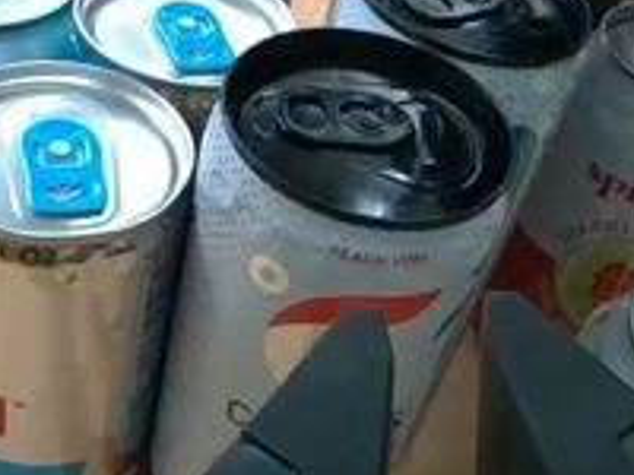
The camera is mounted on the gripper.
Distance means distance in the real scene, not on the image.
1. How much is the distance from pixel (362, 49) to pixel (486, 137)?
about 3.1cm
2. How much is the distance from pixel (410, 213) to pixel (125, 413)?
about 9.0cm
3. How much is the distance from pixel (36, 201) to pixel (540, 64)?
about 10.5cm
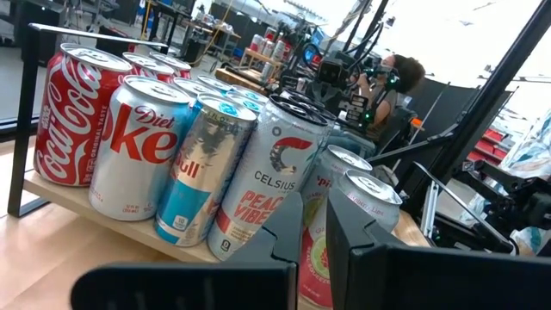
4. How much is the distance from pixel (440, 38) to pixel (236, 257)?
about 544.8cm
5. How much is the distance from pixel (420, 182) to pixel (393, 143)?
about 150.4cm
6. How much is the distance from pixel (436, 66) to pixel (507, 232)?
about 458.5cm
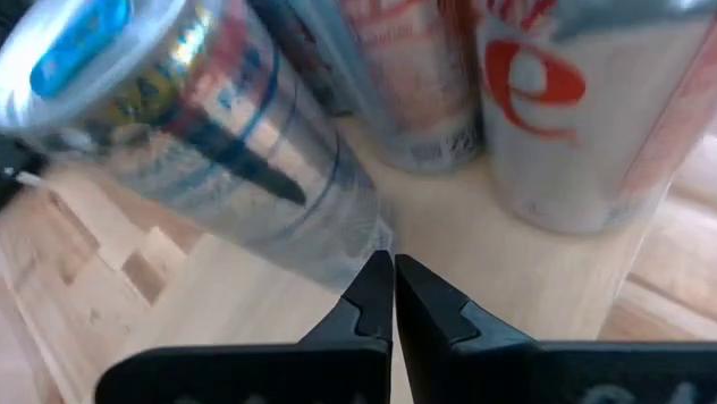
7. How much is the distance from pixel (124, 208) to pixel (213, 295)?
about 19.3cm
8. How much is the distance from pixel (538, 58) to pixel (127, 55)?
about 7.9cm
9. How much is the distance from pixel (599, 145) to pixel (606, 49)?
about 3.2cm
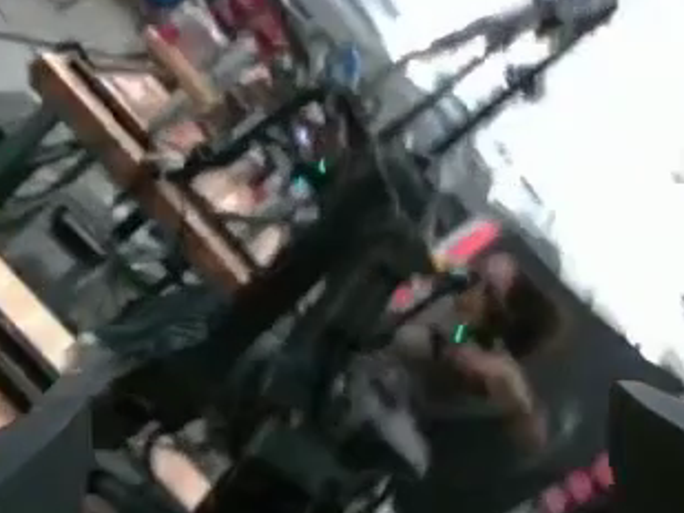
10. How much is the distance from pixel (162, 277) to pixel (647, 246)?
about 304.4cm
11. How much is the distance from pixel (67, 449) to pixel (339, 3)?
about 524.4cm
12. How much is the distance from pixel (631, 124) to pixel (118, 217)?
about 305.9cm
